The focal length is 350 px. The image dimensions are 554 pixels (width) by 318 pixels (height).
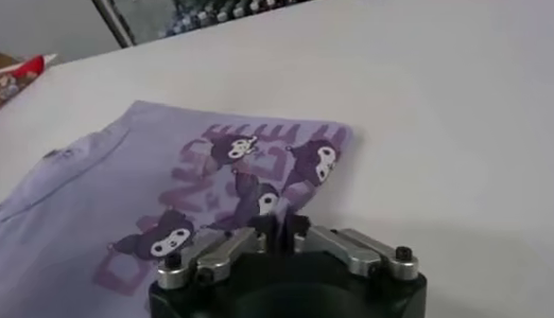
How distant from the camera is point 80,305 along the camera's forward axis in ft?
0.785

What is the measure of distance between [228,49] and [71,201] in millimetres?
285

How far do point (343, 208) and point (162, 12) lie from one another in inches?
64.73

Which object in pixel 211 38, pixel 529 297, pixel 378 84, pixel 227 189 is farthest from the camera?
pixel 211 38

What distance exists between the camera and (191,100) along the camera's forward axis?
1.383ft

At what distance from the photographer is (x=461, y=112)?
0.852 ft

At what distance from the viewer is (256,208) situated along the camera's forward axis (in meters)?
0.259

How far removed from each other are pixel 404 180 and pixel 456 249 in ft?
0.194

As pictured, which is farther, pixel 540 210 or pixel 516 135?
pixel 516 135

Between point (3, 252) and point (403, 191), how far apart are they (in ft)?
1.062

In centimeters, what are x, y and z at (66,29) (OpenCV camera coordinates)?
(-135.4, -83.5, 231.9)

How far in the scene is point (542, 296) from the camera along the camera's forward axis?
15.6cm

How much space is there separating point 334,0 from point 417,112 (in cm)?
29.5

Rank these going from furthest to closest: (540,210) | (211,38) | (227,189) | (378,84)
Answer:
1. (211,38)
2. (378,84)
3. (227,189)
4. (540,210)

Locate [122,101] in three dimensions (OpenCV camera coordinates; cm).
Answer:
(-20.9, -7.8, 48.5)

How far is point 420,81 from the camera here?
0.304 m

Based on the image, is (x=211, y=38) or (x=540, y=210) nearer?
(x=540, y=210)

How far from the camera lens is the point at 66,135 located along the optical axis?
1.542ft

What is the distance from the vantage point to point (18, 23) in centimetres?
236.1

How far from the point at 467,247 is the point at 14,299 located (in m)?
0.305

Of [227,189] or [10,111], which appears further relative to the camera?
[10,111]

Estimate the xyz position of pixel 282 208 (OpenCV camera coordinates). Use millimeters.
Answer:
(4, 35, 246)

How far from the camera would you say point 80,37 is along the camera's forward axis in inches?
92.30
